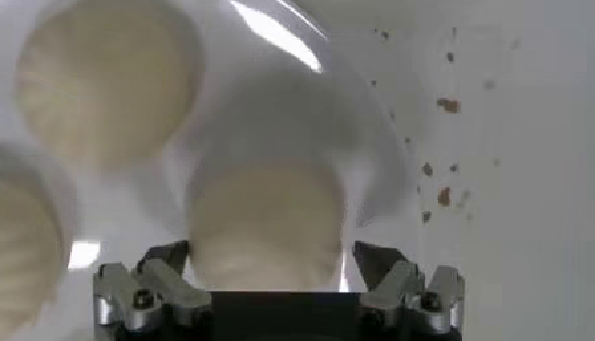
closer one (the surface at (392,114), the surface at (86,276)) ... surface at (86,276)
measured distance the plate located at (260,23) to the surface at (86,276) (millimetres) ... 164
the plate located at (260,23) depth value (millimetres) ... 229
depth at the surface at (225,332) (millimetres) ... 144
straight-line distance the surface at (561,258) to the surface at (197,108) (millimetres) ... 252
